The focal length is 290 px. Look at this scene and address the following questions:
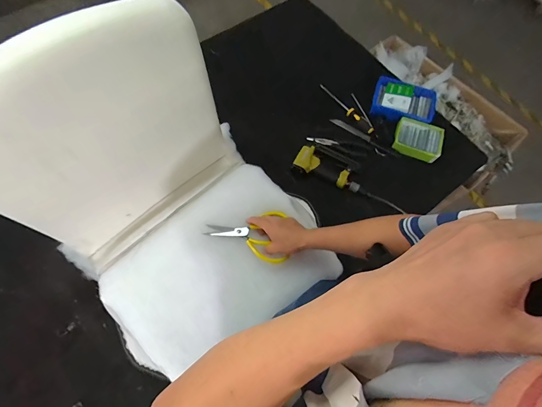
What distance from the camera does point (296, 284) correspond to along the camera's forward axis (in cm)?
71.4

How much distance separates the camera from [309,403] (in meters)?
0.263

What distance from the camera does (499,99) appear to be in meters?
2.113

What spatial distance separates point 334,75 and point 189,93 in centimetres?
58.0

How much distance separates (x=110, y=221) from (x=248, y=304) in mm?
402

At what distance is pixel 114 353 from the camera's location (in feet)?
2.411

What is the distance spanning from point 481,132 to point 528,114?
1251 millimetres

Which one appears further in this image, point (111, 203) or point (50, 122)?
point (111, 203)

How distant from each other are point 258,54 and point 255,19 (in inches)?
4.49

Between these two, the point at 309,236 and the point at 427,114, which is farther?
the point at 427,114

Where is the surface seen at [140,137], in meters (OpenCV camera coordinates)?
(-0.302, -0.152, 0.683)

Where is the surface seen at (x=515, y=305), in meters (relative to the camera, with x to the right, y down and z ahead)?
(0.147, 0.061, 0.177)

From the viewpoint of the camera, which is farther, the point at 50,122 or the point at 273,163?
the point at 273,163

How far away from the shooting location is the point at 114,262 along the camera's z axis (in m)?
0.708

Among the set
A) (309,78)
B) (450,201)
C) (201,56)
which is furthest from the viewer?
(450,201)

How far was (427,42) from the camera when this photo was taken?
2381 mm

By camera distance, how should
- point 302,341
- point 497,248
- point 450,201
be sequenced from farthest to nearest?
point 450,201 → point 302,341 → point 497,248

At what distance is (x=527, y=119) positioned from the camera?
205.4 centimetres

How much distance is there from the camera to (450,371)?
196 millimetres

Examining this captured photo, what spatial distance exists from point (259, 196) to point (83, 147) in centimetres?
39.7

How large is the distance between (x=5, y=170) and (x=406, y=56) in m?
1.555

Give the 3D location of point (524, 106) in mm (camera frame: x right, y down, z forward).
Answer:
(1800, -686, 2097)

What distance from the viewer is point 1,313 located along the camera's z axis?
771 millimetres
